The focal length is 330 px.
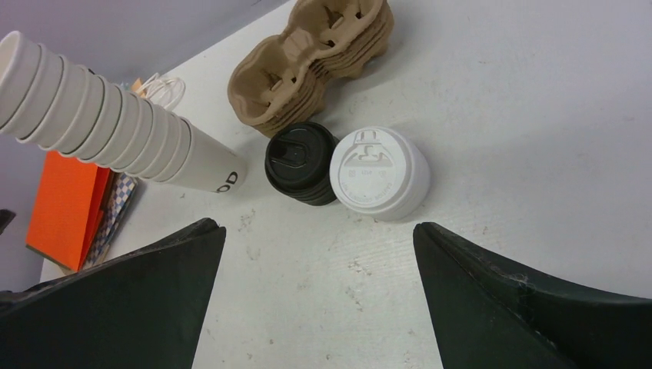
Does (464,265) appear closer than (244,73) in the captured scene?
Yes

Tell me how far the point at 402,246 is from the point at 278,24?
407mm

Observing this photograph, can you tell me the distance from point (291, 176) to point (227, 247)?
0.177 meters

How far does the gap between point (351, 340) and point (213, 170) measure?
0.265m

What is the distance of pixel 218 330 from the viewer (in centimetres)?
44.0

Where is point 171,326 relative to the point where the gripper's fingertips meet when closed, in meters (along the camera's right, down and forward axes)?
(-0.043, 0.025, -0.049)

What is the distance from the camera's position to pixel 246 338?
1.362ft

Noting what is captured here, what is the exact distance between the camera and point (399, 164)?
12.07 inches

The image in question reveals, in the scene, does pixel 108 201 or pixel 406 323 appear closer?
pixel 406 323

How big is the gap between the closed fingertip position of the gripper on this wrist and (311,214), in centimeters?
26.6

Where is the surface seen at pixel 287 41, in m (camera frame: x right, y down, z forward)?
(-0.043, -0.168, 0.390)

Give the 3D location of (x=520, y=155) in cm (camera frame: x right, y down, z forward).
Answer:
(18.7, -2.7, 31.5)

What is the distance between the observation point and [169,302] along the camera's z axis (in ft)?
0.325

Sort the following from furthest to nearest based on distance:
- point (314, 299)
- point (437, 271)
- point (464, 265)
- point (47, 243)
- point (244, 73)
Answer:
point (47, 243) → point (244, 73) → point (314, 299) → point (437, 271) → point (464, 265)

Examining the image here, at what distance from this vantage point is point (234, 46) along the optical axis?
1.914 ft

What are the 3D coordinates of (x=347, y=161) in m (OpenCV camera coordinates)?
(0.023, -0.022, 0.333)

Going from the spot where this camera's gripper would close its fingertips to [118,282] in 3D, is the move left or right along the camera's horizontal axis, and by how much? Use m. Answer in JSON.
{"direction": "left", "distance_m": 0.044}

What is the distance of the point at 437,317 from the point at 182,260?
9.1 centimetres

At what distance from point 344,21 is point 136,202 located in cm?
48.1

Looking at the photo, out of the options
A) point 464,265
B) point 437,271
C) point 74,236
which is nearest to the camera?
point 464,265

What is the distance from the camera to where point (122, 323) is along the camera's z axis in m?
0.076

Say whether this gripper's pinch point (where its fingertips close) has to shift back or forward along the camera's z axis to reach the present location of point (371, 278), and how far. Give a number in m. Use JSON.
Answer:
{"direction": "forward", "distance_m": 0.207}

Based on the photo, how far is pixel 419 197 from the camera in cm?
33.2

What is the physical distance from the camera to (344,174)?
13.11 inches

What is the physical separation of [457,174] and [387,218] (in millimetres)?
84

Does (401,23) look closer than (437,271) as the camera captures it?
No

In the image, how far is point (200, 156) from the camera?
0.407 meters
